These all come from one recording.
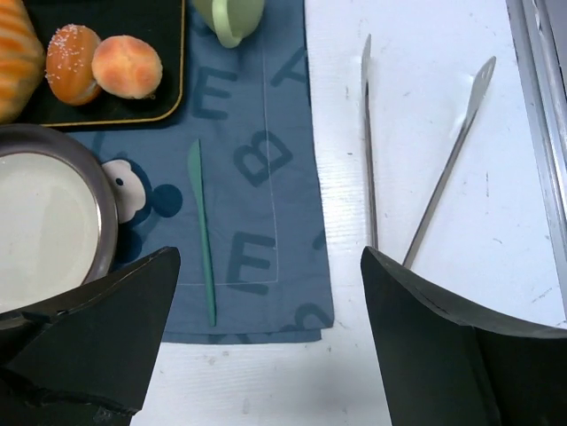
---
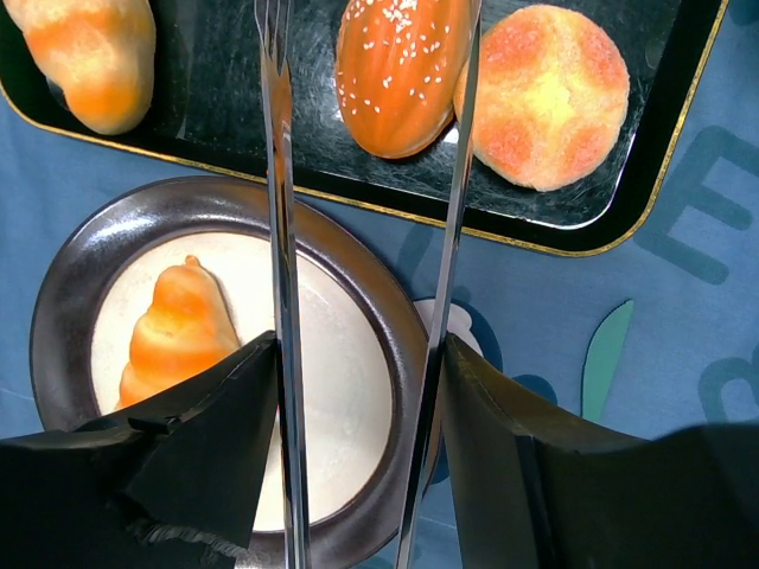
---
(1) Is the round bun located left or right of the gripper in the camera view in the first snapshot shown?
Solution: left
